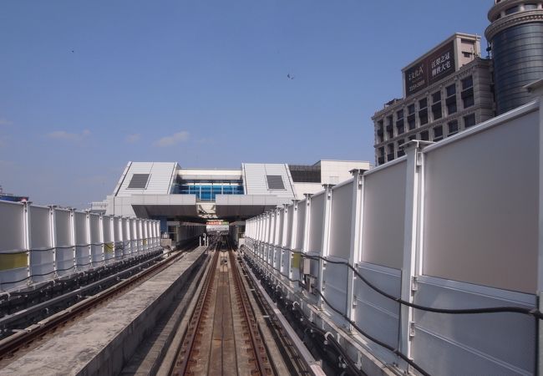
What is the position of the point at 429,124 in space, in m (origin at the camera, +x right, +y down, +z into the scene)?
(22.51, -9.09, 59.03)

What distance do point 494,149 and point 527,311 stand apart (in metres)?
1.31

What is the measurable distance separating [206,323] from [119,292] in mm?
6429

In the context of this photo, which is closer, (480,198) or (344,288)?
(480,198)

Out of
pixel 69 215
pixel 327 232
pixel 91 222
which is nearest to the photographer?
pixel 327 232

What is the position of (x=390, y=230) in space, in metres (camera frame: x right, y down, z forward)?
(1.47, 0.52, 5.12)

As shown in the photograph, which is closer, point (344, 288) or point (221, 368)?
point (344, 288)

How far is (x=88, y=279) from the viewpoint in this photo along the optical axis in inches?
662

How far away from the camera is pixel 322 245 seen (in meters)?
8.05

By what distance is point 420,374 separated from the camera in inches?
159

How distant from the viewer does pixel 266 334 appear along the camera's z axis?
11.2 metres

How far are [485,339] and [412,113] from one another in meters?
65.9

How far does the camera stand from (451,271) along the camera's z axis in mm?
3773

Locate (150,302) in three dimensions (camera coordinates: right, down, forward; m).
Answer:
(-3.12, 2.97, 10.73)

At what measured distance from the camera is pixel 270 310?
44.1 feet

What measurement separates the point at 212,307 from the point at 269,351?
6.87m

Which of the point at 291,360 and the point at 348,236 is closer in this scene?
the point at 348,236

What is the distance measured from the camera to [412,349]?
423 centimetres

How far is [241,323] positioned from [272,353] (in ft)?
11.3

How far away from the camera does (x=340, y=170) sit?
2990 inches

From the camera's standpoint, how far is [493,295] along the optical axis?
10.3ft

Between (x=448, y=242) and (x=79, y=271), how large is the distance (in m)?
15.3

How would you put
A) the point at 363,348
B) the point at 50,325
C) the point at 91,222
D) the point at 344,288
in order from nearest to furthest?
the point at 363,348 → the point at 344,288 → the point at 50,325 → the point at 91,222
